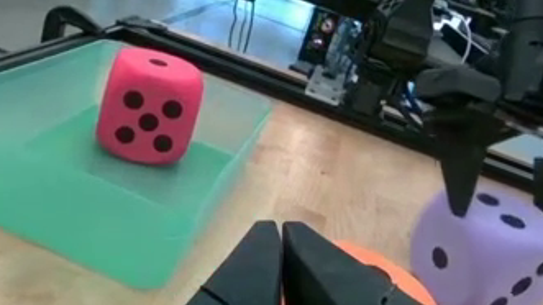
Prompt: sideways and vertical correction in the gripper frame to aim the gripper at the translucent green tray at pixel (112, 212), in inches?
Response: left 3.1 in, down 3.4 in

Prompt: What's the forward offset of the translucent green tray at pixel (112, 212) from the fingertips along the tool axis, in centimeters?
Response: ~18.1 cm

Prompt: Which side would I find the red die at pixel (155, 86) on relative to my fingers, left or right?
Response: left

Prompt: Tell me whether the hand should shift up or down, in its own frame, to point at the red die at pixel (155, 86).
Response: down

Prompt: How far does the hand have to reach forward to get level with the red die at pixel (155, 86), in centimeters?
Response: ~33.0 cm

